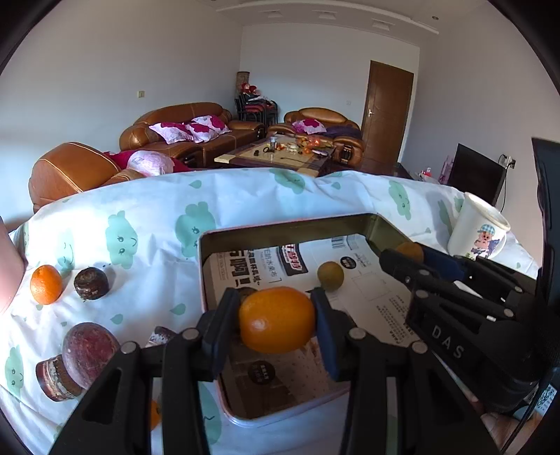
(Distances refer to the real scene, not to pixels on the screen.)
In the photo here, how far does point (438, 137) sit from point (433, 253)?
339.3 centimetres

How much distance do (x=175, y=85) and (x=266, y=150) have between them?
6.535 ft

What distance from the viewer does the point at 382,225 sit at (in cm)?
22.8

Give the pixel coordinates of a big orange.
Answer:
(277,319)

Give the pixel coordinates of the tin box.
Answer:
(280, 229)

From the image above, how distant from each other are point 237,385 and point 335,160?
335.8 centimetres

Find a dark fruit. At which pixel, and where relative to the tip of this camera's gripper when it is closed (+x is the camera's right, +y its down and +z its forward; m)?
[92, 284], offset (-0.173, 0.008, 0.016)

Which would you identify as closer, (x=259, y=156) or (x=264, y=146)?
(x=259, y=156)

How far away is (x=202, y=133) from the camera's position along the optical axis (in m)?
2.223

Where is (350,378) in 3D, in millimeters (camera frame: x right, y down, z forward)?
(28, 50, 61)

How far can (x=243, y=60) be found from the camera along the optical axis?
3280 millimetres

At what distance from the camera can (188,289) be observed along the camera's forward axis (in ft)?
0.597

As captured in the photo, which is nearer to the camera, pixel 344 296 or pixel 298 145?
pixel 344 296

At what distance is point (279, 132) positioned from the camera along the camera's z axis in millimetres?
3175

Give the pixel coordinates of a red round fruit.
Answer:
(90, 350)

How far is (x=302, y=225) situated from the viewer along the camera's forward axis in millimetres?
210

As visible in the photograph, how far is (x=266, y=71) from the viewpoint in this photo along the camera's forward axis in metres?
3.343

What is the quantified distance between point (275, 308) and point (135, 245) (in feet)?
0.615

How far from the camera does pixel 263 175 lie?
0.809 feet

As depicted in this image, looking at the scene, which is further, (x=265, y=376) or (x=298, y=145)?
(x=298, y=145)

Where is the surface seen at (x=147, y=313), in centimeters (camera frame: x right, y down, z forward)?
(-11.0, 6.4, 15.5)

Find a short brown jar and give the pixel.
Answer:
[56, 378]
